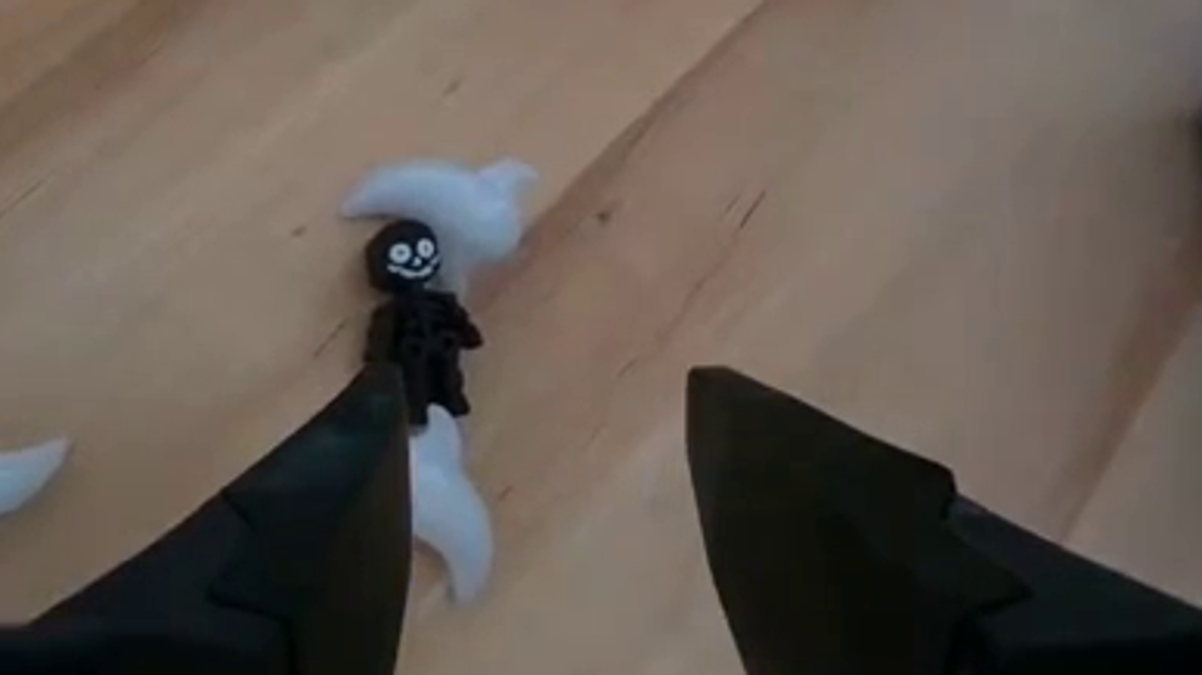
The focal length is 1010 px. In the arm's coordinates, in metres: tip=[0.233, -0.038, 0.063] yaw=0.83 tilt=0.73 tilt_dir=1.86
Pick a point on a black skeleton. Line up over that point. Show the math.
Black skeleton: at (419, 314)
Where the gripper would land: (360, 443)
Offset right in the picture ≈ 0.007 m
Offset up in the picture ≈ 0.021 m
Picture right, in the arm's axes = (cos(yaw), sin(yaw)) = (cos(0.83), sin(0.83)) = (0.675, 0.738)
Picture up, in the arm's axes = (-sin(yaw), cos(yaw)) = (-0.738, 0.675)
Move = offset right × picture right + offset up × picture up = 0.007 × (0.675, 0.738) + 0.021 × (-0.738, 0.675) = (-0.011, 0.019) m
Target = tip + move = (0.233, -0.038) + (-0.011, 0.019) = (0.222, -0.019) m
Length of the move = √((-0.011)² + 0.019²) = 0.022 m
Lined up to begin with (within 0.02 m)? 0.022 ≥ 0.02, so no
